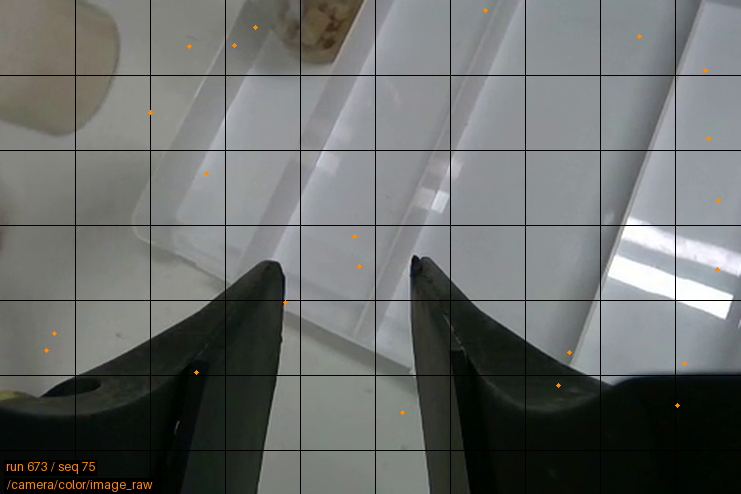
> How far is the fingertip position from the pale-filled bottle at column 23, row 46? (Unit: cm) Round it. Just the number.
17
